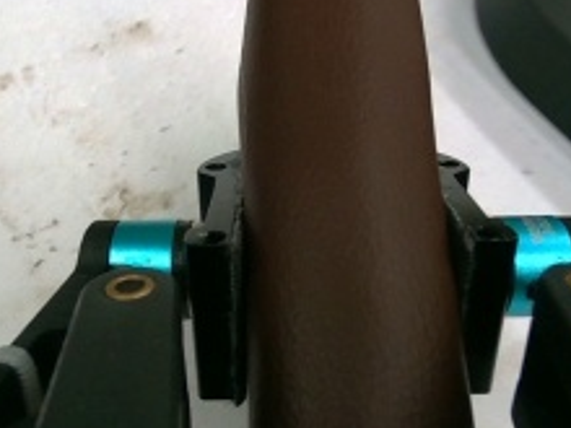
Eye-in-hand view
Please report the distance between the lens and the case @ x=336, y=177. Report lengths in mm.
That's 87 mm.
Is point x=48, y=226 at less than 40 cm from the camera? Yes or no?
yes
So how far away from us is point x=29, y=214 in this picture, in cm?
Approximately 16.8 cm.
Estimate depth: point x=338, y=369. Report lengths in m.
I'd estimate 0.077 m.
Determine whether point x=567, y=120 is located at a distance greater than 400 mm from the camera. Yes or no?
no
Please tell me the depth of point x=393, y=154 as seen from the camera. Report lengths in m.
Looks like 0.090 m.
